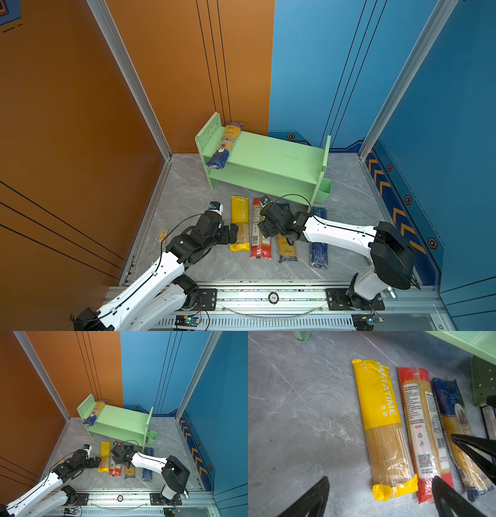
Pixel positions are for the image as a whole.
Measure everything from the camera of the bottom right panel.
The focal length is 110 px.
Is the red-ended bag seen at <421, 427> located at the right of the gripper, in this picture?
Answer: Yes
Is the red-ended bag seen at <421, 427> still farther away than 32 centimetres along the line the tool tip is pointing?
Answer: No
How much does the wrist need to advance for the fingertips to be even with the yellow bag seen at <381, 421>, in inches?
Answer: Roughly 4.8 inches
